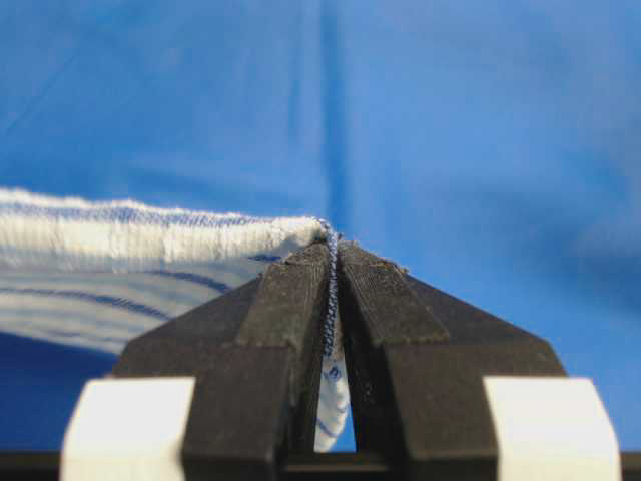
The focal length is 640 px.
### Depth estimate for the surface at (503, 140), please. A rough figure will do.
36cm

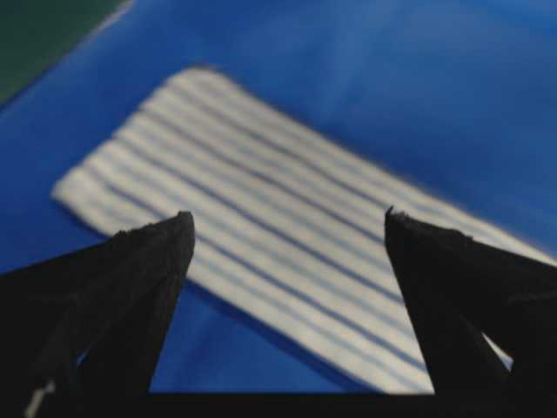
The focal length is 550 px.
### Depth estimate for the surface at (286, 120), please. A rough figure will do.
36cm

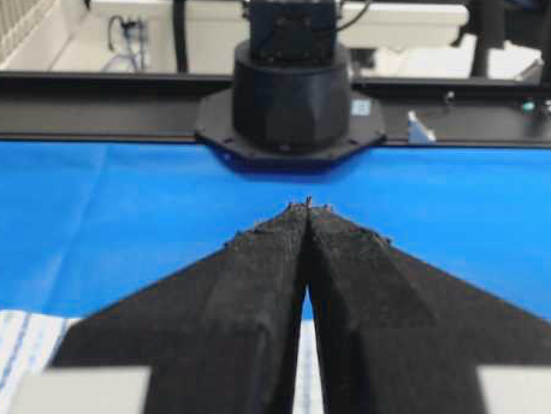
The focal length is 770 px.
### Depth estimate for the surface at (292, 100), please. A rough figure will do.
75cm

